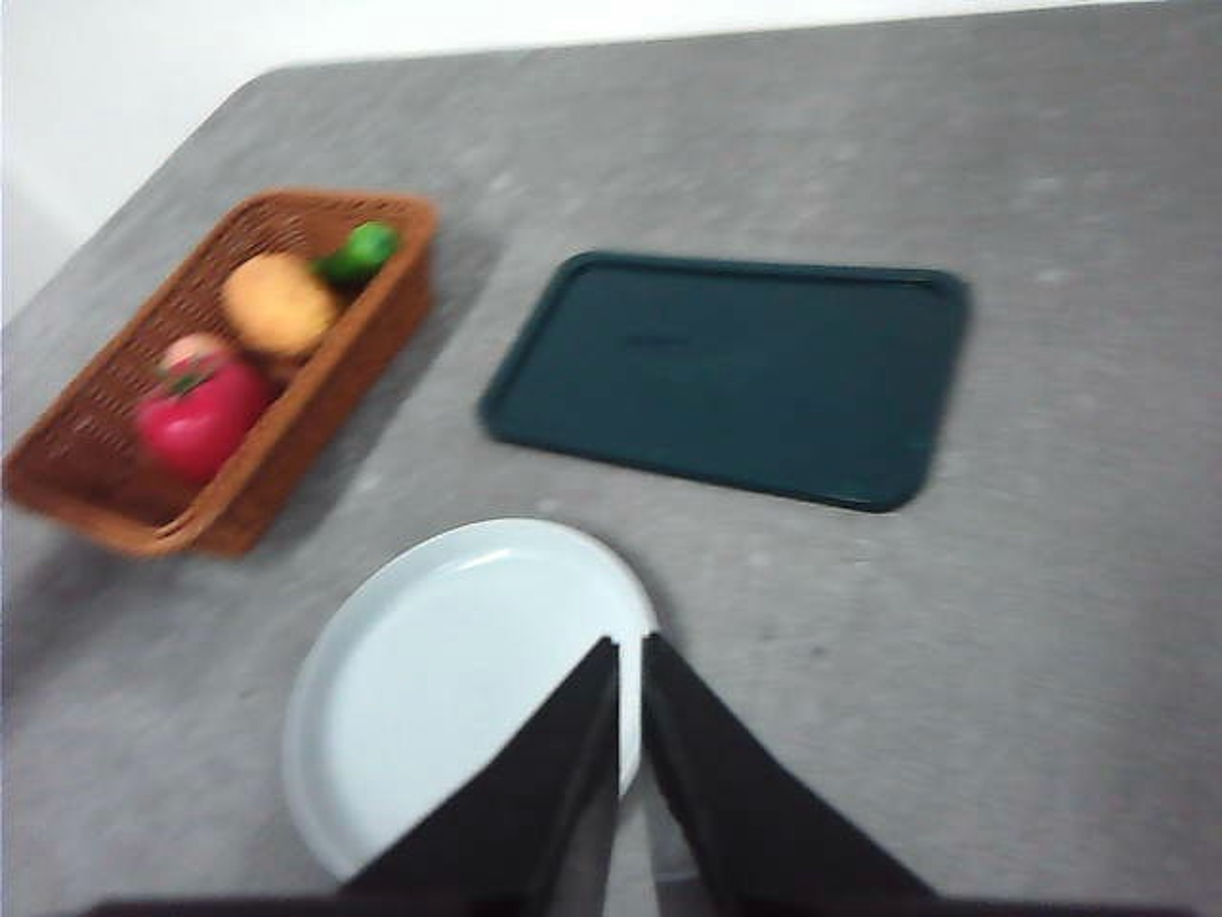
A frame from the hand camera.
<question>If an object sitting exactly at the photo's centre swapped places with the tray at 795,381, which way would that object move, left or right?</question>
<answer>right</answer>
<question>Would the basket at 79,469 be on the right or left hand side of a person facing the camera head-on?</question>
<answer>right</answer>
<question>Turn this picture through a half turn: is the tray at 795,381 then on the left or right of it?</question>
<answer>left</answer>
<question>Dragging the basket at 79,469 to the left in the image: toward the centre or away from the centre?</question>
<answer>away from the centre</answer>
